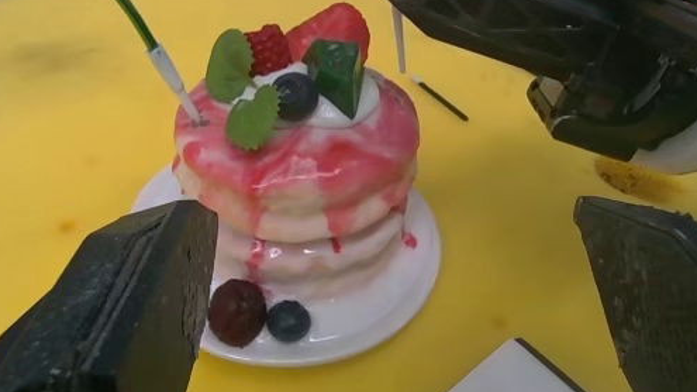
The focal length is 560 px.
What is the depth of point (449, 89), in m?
0.34
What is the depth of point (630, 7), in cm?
14.2
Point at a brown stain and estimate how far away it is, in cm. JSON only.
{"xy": [634, 179], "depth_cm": 29.1}
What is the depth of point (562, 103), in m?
0.16
